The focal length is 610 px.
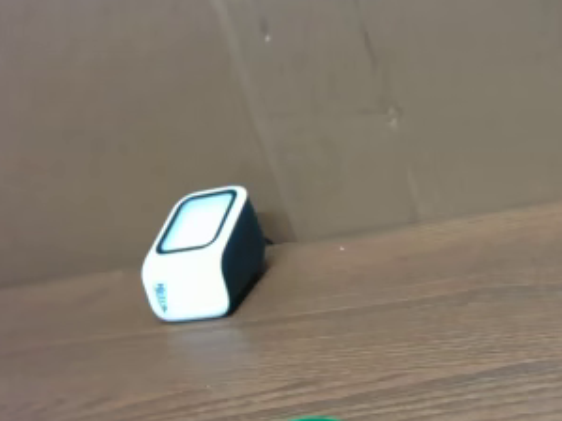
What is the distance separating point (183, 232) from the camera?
636 mm

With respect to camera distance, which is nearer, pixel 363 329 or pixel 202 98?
pixel 363 329

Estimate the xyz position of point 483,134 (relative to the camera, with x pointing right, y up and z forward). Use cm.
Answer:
(20.1, 7.6, 58.4)

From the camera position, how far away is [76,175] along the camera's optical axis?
2.656 feet

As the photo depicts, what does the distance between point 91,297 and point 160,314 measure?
0.596ft

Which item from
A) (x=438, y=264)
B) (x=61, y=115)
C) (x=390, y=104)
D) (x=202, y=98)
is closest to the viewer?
(x=438, y=264)

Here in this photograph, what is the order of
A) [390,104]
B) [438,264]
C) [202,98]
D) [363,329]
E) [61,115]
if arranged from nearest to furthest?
[363,329]
[438,264]
[390,104]
[202,98]
[61,115]

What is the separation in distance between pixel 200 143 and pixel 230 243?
0.529 feet

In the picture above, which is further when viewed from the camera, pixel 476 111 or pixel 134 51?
pixel 134 51

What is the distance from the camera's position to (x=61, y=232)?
33.95 inches

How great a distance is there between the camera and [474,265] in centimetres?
51.9

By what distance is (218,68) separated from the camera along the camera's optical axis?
2.196 feet

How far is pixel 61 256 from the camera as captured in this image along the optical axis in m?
0.884

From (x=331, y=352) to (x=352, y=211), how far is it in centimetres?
23.5

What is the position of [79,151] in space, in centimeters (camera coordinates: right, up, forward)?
(-23.3, 6.9, 79.1)

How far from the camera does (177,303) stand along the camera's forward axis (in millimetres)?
610

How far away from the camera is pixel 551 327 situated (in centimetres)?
40.0

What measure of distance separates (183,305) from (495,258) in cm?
29.9

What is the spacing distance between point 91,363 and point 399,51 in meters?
0.415

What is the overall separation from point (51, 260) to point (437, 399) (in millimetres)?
655

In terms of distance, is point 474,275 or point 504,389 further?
point 474,275

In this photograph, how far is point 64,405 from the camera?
551 millimetres

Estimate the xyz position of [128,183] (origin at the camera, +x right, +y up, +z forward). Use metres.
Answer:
(-0.176, 0.031, 0.783)
